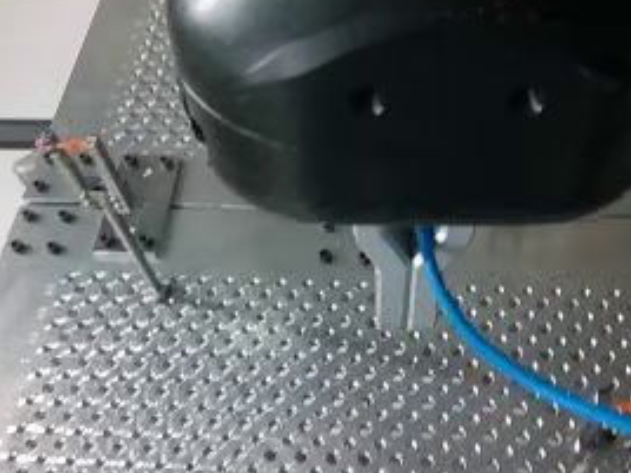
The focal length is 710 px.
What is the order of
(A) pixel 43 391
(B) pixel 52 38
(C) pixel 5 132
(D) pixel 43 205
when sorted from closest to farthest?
(A) pixel 43 391 → (D) pixel 43 205 → (C) pixel 5 132 → (B) pixel 52 38

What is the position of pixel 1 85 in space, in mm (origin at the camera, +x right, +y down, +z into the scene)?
(-312, -149, 740)

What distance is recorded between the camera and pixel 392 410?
46.7 centimetres

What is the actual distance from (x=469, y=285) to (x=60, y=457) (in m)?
0.30

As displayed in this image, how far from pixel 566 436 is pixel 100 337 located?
329mm

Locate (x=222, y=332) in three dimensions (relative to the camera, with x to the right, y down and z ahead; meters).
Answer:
(-0.067, 0.069, 0.514)

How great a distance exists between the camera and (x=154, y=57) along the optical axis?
2.259ft

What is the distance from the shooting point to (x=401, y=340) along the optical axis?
1.626 feet

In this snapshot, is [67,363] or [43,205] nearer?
[67,363]

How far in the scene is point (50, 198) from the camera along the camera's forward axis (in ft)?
1.97

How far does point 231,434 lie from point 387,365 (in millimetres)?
114

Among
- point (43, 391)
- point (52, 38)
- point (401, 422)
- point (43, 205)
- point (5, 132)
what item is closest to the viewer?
point (401, 422)

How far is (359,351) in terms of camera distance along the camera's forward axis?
0.49 m

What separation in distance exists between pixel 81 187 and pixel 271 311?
162mm

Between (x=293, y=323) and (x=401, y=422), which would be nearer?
(x=401, y=422)

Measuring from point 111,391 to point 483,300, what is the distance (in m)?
0.27

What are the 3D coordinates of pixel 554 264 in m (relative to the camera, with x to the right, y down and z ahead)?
(0.176, 0.021, 0.519)

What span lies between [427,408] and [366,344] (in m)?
0.06

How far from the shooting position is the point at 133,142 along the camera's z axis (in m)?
0.63

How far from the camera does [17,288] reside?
1.819 ft

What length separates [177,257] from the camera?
556 mm

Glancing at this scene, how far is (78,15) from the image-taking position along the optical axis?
2.592ft

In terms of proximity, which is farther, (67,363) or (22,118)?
(22,118)
